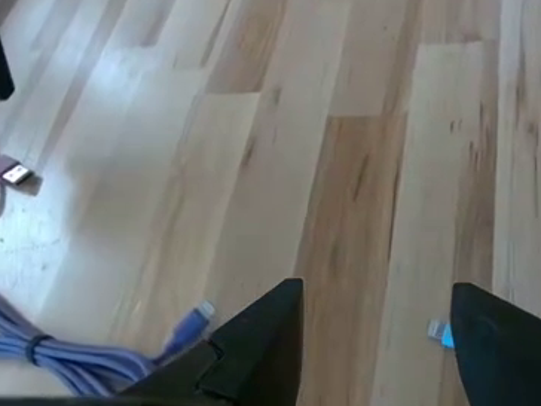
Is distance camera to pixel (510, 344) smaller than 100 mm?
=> Yep.
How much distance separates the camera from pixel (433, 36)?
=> 267 mm.
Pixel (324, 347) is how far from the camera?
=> 201 mm.
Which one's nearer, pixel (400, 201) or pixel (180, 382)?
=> Pixel (180, 382).
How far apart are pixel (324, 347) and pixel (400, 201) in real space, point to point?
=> 76 mm.
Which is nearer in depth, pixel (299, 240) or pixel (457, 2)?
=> Pixel (299, 240).
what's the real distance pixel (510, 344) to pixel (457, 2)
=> 256 mm.
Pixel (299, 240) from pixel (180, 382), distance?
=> 171 mm.
